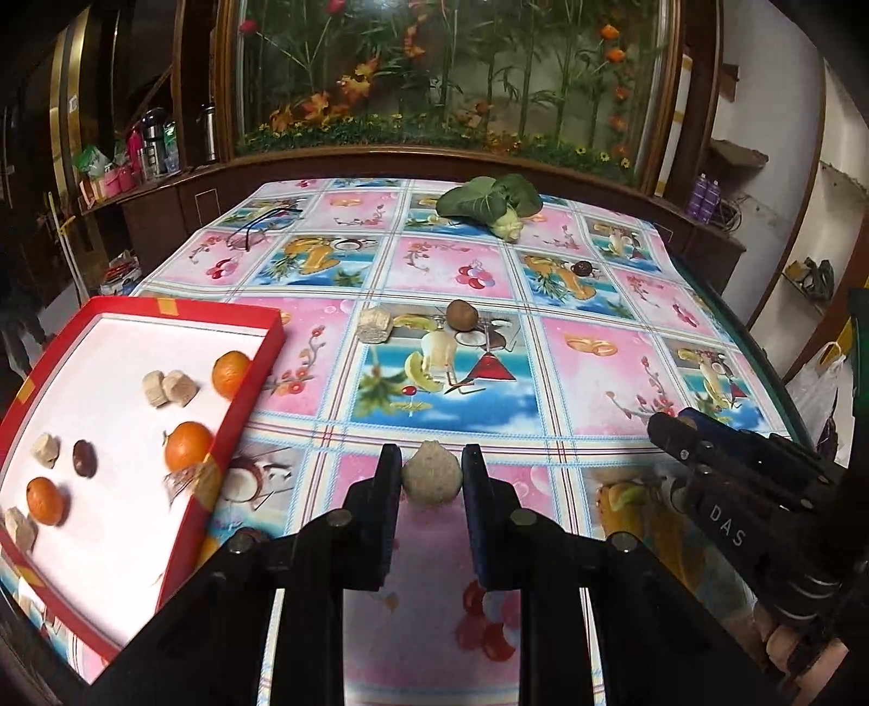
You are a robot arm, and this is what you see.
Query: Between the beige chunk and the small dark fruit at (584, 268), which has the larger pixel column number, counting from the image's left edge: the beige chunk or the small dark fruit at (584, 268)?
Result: the small dark fruit
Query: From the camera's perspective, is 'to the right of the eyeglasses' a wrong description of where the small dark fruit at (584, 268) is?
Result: no
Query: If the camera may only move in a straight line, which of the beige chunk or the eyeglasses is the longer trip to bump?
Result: the eyeglasses
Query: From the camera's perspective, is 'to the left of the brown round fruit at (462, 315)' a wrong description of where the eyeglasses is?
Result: no
